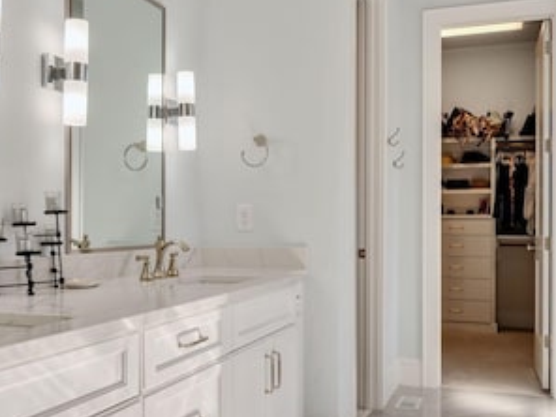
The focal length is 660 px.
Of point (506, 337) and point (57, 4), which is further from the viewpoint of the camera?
point (506, 337)

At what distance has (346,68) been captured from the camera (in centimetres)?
313

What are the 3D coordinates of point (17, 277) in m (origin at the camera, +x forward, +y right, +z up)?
(1.95, -0.78, -0.21)

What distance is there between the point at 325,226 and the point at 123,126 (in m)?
1.00

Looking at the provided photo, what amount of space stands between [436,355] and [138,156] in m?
2.65

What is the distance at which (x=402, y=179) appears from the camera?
4.45 metres

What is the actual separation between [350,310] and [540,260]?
1930mm

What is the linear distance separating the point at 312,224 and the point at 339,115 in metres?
0.51

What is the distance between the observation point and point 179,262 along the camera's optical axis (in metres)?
2.93

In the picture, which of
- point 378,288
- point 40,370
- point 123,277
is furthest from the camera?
point 378,288

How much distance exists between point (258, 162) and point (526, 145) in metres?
4.35

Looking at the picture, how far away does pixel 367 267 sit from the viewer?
388 cm

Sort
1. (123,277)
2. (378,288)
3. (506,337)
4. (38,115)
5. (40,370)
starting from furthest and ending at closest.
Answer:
(506,337) → (378,288) → (123,277) → (38,115) → (40,370)

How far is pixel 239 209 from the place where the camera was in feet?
10.2

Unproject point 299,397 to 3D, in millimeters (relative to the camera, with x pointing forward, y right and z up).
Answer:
(2782, 89, -799)

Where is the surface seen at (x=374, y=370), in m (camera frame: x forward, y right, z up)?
(3.86, 0.56, -0.95)

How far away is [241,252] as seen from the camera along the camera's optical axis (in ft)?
10.1

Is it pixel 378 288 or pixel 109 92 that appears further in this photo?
pixel 378 288

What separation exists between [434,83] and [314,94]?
1695mm

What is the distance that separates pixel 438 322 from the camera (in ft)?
14.5

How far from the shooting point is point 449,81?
698cm

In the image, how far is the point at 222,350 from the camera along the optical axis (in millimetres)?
2009

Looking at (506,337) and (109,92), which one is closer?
(109,92)
